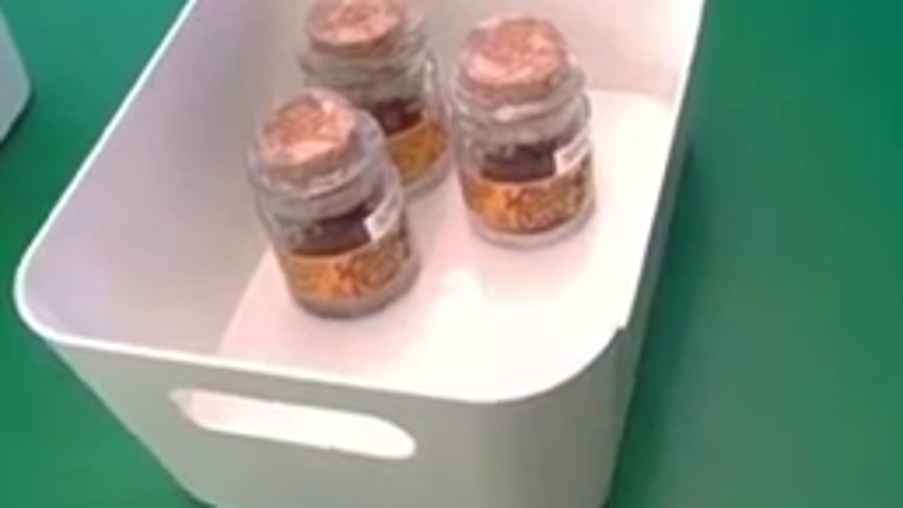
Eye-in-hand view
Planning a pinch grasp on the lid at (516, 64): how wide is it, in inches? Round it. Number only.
1
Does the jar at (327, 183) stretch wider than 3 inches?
No
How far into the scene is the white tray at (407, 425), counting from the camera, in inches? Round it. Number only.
9
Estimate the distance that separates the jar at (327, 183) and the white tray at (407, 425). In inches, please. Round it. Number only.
4
